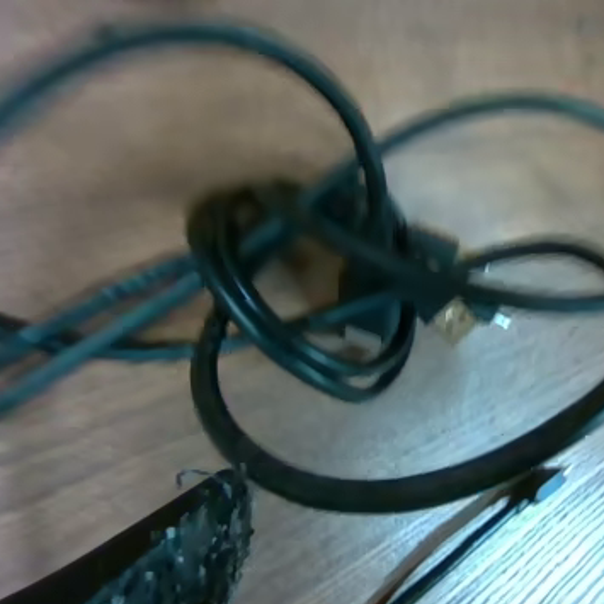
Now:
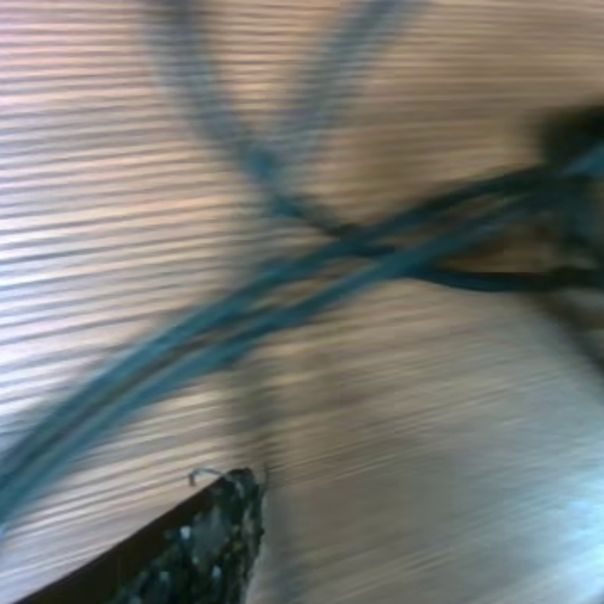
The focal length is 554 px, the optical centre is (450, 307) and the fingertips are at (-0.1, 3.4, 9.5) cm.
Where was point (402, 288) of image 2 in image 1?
[96, 367]
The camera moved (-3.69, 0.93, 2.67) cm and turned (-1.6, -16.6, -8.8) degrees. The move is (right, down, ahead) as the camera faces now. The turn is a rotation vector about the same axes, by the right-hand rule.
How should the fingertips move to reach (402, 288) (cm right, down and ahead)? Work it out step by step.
In image 1: (96, 367)
Lens distortion: small
Without the rotation = (96, 367) rotated by (1.6, 16.6, 8.8) degrees = (288, 308)
Shift in x = 288 - 402 = -114 px
Pixels from centre = 288 - 450 = -162 px
Depth = (focal length × move right - pixels from centre × move ahead) / shift = (554 × (-3.69) - (-162) × 2.67) / (-114) = (-2044.26 - (-432.54)) / (-114) = -1611.72 / (-114) = 14.1 cm
Right of the camera = (x - centre x) × depth / focal length = (402 - 450) × 14.1 / 554 = -1.2 cm
Down from the camera = (y - centre y) × depth / focal length = (288 - 307) × 14.1 / 554 = -0.5 cm
From the fingertips = (right, down, depth) - fingertips = (-1.2, -0.5, 14.1) - (-0.1, 3.4, 9.5) = (-1.1, -3.9, 4.6) cm
Would the fingertips close on that exact spot? no
